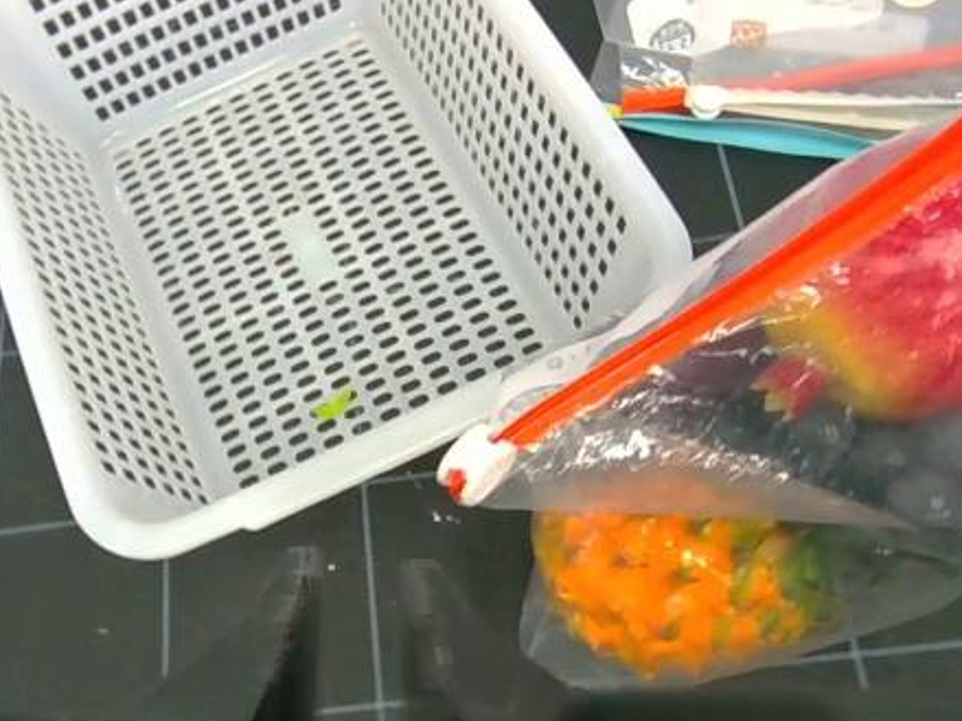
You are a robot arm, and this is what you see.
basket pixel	[511, 141]
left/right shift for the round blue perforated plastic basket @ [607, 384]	not found
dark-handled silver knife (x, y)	not in this picture
